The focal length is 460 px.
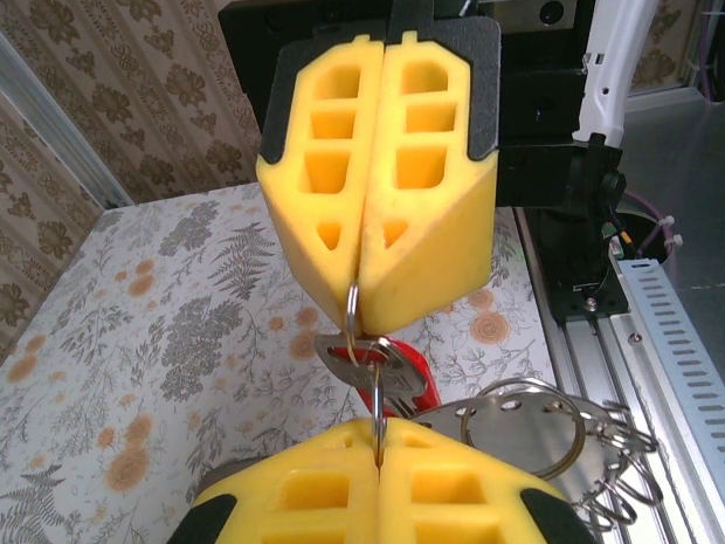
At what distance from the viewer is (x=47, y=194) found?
0.779 meters

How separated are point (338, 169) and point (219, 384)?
0.468 m

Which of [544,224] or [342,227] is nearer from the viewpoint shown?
[342,227]

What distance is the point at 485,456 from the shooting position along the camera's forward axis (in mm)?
74

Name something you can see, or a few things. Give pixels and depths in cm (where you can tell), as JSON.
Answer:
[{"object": "thin wire", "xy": [375, 414]}, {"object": "keyring", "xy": [494, 397]}, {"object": "keys", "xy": [382, 365], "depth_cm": 9.5}]

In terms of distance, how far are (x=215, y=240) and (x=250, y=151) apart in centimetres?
20.6

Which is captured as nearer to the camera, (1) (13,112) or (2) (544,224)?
(2) (544,224)

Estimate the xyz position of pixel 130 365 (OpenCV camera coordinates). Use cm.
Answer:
(-28.8, 11.6, 56.6)

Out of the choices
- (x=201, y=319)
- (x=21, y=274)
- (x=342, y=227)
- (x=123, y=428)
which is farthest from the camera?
(x=21, y=274)

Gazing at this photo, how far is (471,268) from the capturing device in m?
0.100

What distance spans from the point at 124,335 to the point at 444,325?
42.3 centimetres

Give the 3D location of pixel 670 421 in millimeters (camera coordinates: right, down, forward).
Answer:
(255, 124, 369)

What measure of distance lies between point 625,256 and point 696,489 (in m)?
0.246

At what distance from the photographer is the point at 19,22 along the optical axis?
67.9 cm

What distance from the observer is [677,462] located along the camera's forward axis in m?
0.348

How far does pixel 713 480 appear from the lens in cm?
33.5

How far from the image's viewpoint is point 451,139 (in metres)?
0.090

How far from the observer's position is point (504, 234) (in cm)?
55.9
